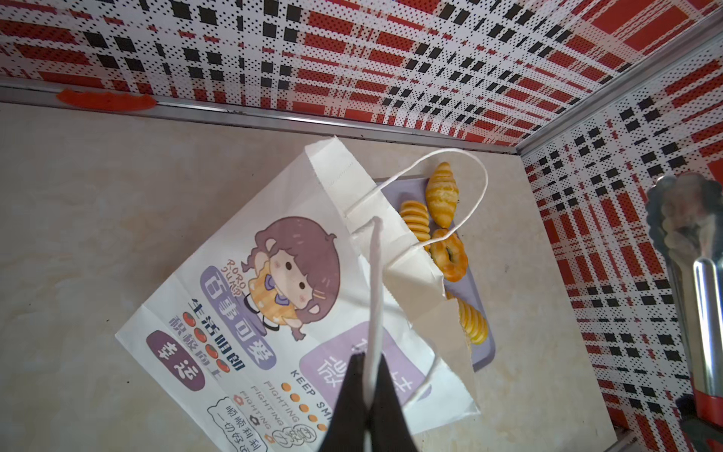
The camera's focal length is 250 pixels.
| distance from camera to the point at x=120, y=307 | 32.5 cm |
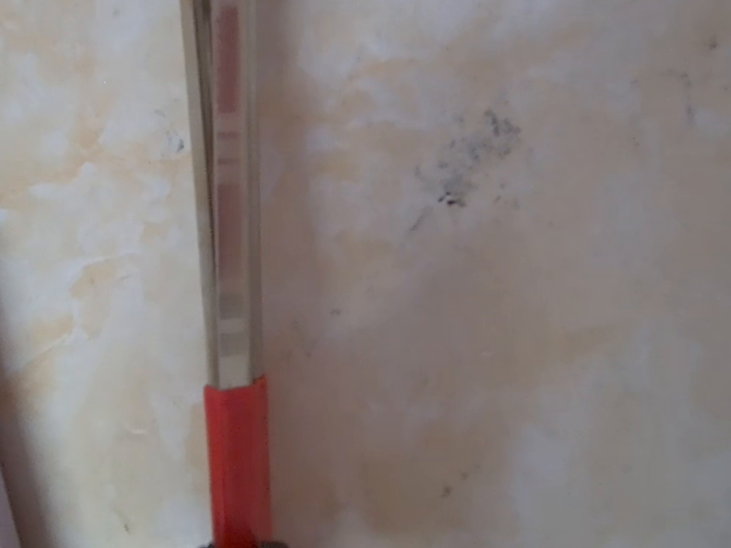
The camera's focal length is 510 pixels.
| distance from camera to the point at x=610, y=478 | 11.3 cm |
